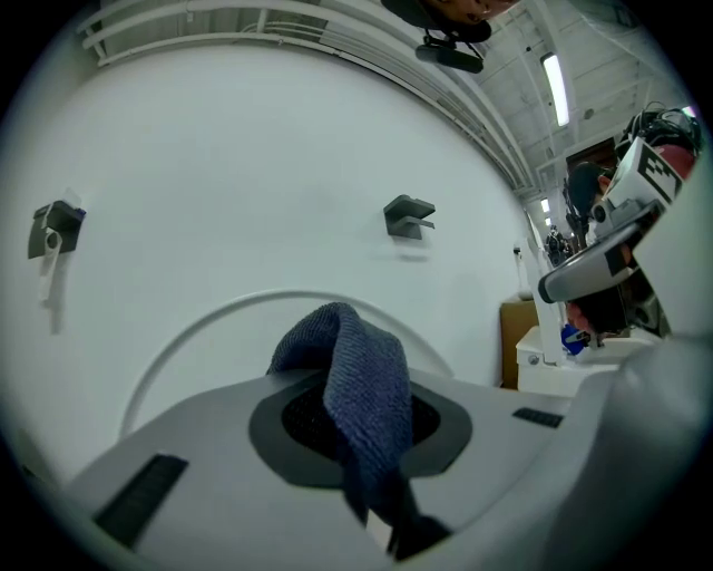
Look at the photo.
Where along the depth axis is the point at (261, 347), counting from the camera?
[A] 466 mm
[B] 315 mm
[C] 213 mm
[D] 144 mm
Answer: [B]
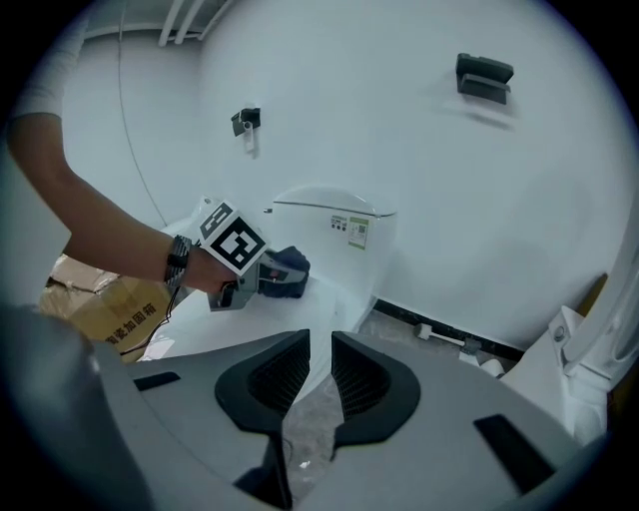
Where along the depth axis is the point at (419, 312), counting from the camera?
[A] 142 mm
[B] 1484 mm
[C] 310 mm
[D] 679 mm
Answer: [D]
